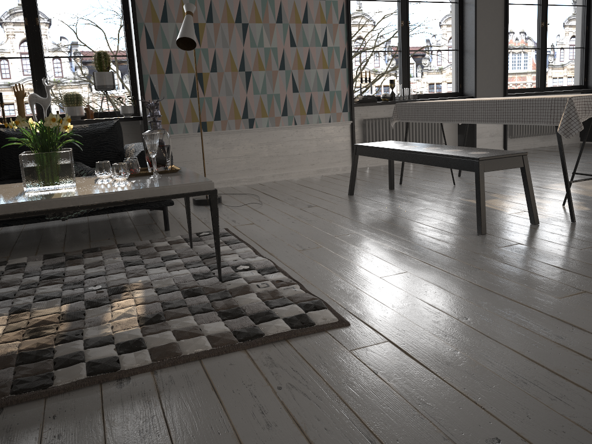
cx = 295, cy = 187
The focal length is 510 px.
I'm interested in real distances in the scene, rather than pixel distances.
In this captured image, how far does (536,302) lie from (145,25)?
168 inches

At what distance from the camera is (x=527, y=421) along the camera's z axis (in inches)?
51.8

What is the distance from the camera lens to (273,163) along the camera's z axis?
221 inches

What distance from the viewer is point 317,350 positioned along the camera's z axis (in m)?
1.76

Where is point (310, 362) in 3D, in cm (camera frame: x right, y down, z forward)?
(5, 58, 168)

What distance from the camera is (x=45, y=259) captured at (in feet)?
9.83

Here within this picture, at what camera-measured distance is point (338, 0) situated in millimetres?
5669

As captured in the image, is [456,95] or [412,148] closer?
[412,148]

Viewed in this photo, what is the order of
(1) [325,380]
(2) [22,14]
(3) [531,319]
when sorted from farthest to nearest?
(2) [22,14] > (3) [531,319] > (1) [325,380]

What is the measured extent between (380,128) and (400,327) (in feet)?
15.2

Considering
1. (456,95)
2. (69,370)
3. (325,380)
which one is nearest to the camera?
(325,380)

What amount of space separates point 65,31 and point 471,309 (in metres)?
35.2

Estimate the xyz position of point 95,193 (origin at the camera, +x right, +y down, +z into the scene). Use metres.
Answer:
(-0.86, 0.03, 2.18)

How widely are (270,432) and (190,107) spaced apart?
424 centimetres

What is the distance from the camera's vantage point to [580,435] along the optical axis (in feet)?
4.10

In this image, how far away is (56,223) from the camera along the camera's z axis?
408 cm

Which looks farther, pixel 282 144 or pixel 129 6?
pixel 282 144

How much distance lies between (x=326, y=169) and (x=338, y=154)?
231mm

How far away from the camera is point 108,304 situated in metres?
2.23

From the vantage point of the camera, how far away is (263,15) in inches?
211

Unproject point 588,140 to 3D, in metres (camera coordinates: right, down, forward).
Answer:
(4.38, -0.70, 7.65)

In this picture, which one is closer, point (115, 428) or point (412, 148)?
point (115, 428)

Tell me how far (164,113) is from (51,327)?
3.36m
